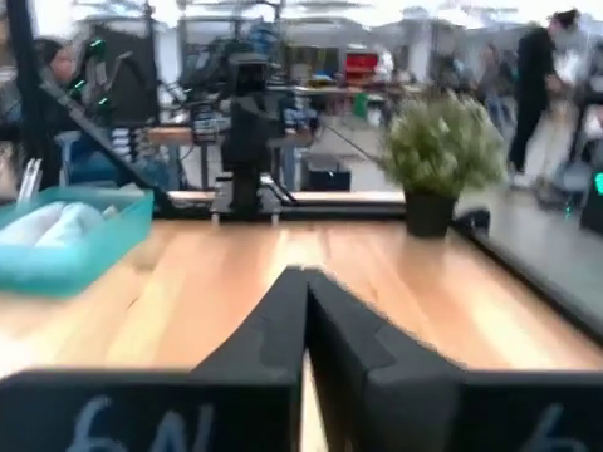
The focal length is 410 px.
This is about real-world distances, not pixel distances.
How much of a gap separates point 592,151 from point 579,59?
0.82 meters

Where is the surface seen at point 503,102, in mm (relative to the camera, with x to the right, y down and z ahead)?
(1964, -1214, 4158)

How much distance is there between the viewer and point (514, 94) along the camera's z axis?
383.7 cm

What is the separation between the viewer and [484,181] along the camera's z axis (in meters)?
0.62

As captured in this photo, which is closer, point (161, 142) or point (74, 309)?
point (74, 309)

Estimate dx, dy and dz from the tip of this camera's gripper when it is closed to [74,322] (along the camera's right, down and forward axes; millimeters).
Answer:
(-248, 86, 311)

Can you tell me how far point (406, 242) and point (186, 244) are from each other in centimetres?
35.7

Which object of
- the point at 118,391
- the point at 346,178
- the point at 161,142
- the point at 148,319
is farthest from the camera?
the point at 346,178

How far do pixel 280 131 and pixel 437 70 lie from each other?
14.749 ft

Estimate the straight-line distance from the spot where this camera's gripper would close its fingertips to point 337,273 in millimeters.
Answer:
459

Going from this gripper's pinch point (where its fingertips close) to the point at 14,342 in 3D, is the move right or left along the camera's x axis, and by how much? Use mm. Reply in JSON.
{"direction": "left", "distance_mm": 288}

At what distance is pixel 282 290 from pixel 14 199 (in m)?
0.91

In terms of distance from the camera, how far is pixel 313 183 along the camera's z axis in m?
2.54

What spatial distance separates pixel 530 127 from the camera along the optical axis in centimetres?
380.0

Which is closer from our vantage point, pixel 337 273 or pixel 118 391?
pixel 118 391

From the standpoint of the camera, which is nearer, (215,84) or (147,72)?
(215,84)

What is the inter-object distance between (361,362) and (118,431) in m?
0.04

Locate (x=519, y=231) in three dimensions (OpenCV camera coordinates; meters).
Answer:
(1.810, 0.048, 3.556)

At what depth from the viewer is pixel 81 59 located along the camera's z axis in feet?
7.58

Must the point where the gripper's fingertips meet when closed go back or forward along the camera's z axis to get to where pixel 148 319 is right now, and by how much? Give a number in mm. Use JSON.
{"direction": "forward", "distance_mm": 324}

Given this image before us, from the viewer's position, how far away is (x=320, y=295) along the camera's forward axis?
88 millimetres

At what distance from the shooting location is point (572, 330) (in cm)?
45.2

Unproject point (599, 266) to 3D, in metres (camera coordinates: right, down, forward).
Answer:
(2.040, 0.281, 2.963)

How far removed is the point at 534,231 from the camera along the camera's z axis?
356.8 cm

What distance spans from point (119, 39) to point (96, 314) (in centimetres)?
248.5

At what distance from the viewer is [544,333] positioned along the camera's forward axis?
1.458 ft

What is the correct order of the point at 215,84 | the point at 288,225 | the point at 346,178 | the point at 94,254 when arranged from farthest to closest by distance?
the point at 346,178, the point at 288,225, the point at 215,84, the point at 94,254
